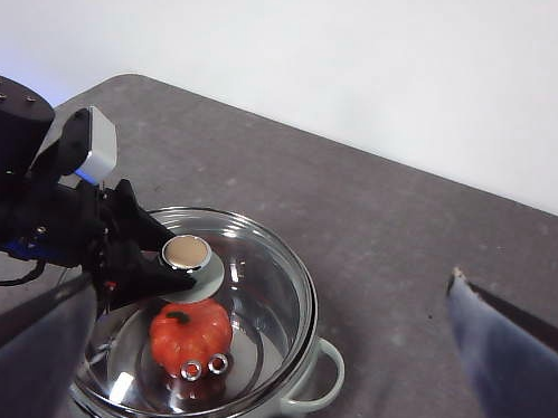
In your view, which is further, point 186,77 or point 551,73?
point 186,77

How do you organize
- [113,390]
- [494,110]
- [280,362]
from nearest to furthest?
[113,390] < [280,362] < [494,110]

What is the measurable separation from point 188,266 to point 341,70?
0.518 metres

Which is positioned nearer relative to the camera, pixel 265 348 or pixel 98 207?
pixel 98 207

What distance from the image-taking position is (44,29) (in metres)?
1.135

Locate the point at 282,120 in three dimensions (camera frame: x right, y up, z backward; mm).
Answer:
(6, 169, -952)

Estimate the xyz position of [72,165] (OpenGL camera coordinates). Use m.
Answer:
(-0.147, 0.031, -0.356)

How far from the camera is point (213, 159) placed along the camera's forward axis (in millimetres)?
864

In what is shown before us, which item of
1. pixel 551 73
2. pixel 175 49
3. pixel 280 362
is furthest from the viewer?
pixel 175 49

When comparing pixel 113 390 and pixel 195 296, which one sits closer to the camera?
pixel 195 296

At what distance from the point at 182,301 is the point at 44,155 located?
0.165 metres

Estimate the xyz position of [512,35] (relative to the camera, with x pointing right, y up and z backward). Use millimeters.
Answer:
(310, 231, -668)

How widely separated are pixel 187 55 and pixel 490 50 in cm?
55.6

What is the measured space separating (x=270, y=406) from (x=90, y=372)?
0.153 m

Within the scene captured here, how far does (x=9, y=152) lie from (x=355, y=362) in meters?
0.425

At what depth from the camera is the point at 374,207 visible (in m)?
0.784

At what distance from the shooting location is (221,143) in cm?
89.9

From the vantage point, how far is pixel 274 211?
0.769 metres

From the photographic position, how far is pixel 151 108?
97.7 cm

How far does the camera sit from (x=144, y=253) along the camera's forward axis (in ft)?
1.533

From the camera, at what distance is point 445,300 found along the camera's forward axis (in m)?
0.658

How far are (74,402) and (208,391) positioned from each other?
5.39 inches

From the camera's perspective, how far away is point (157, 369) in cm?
53.1
